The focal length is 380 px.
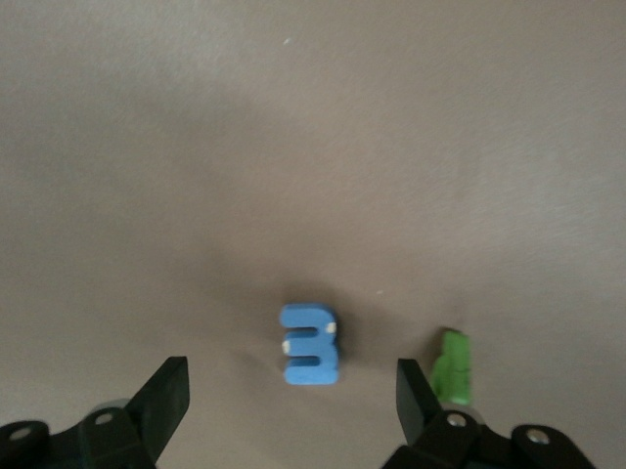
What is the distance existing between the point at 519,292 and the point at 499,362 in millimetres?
33

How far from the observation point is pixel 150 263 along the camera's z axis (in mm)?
174

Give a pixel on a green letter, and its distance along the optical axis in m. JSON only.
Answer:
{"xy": [455, 365], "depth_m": 0.156}

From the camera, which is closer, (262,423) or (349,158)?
(349,158)

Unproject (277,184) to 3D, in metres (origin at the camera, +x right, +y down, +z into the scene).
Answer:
(-0.017, -0.023, 0.163)

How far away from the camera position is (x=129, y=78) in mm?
159

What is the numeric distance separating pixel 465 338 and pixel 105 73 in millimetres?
192

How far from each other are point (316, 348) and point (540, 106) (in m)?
0.14

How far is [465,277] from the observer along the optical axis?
16.4cm

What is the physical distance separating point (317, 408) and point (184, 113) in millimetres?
148

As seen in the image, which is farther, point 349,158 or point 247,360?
point 247,360

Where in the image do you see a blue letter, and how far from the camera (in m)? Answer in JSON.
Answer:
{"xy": [311, 344], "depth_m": 0.167}

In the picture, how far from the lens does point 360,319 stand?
0.17 m

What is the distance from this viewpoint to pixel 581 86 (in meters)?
0.15

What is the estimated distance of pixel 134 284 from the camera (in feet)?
0.58

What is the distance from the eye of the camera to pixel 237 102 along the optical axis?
15.7 cm

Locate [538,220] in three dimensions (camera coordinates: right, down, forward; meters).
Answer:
(0.093, -0.008, 0.157)

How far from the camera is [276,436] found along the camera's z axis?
0.609 ft
